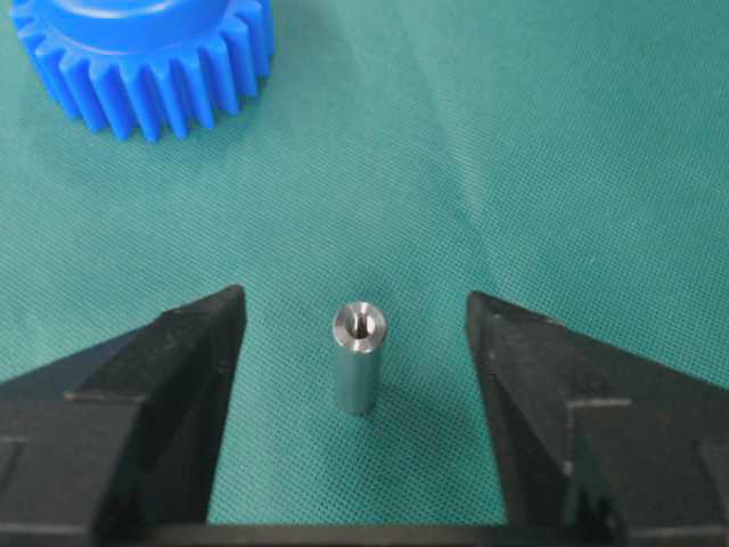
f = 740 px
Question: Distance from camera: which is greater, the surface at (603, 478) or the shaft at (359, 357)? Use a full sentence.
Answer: Of the surface at (603, 478) and the shaft at (359, 357), the more remote from the camera is the shaft at (359, 357).

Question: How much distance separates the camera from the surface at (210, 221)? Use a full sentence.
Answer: The distance between the lens and the surface at (210, 221) is 224 millimetres.

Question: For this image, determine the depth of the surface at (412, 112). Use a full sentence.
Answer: Relative to the camera, the surface at (412, 112) sits at a depth of 244 millimetres.

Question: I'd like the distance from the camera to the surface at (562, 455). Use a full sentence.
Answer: Measured from the camera, the surface at (562, 455) is 109 millimetres away.

